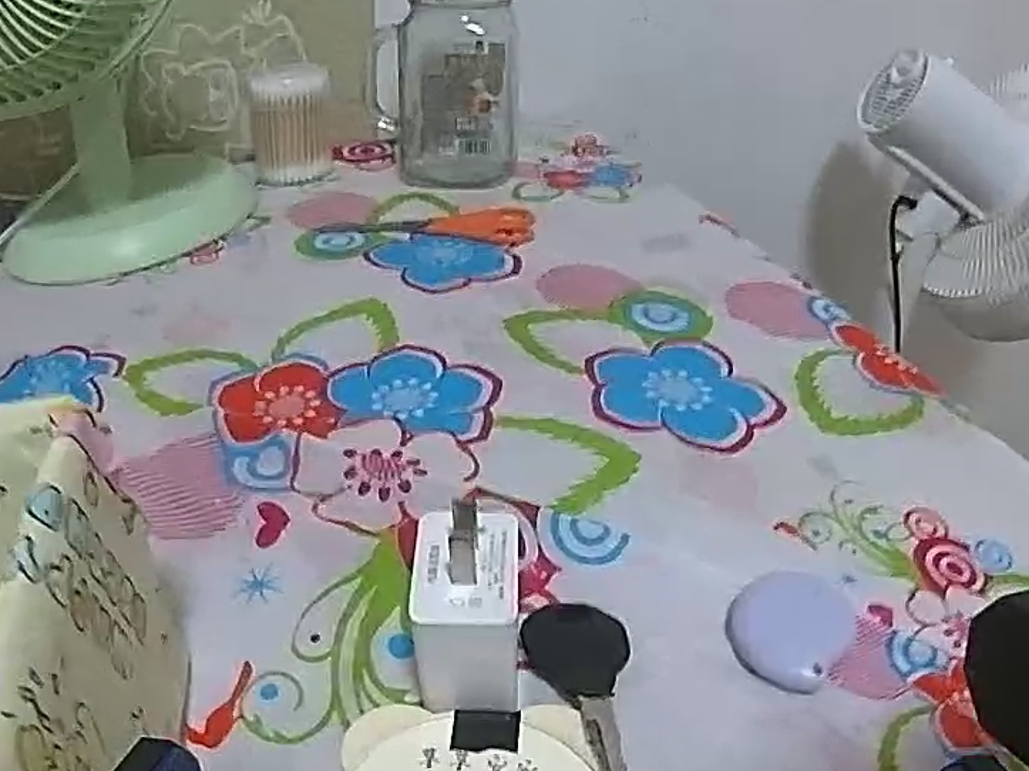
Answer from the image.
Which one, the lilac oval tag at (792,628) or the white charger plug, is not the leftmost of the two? the lilac oval tag
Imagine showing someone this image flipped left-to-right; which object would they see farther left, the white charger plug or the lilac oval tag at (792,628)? the lilac oval tag
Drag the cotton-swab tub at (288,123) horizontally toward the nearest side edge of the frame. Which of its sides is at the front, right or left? left
